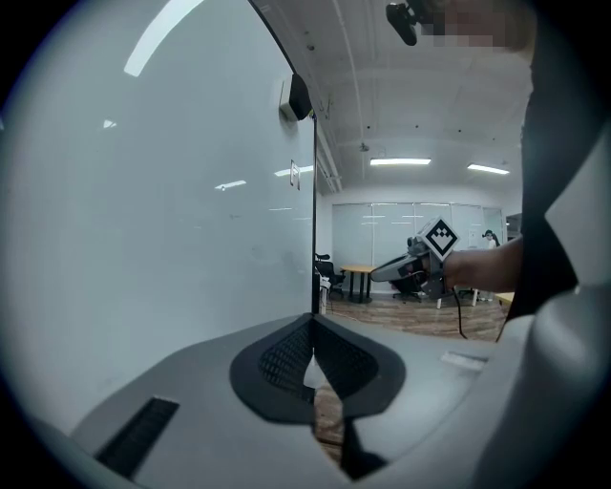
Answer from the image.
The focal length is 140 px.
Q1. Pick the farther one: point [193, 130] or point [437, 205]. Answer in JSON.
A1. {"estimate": "point [437, 205]"}

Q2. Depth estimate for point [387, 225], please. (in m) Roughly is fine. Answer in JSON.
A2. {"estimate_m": 3.3}

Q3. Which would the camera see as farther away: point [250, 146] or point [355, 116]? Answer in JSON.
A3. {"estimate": "point [355, 116]"}

